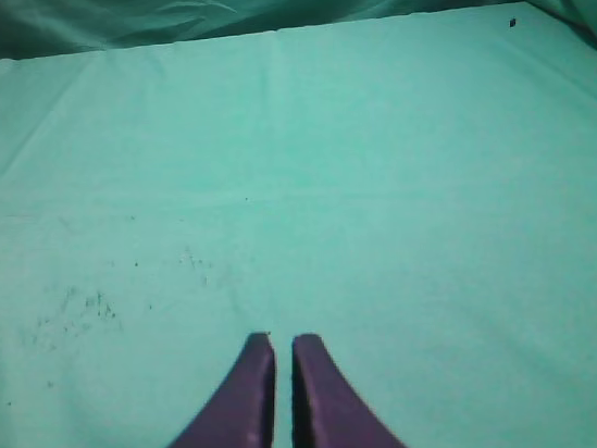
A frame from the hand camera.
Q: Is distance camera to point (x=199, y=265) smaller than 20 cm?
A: No
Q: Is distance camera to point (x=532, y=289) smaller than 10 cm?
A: No
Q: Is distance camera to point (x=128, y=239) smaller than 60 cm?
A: Yes
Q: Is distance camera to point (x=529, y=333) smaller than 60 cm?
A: Yes
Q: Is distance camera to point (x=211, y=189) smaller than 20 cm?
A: No
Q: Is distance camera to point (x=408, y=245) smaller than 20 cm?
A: No
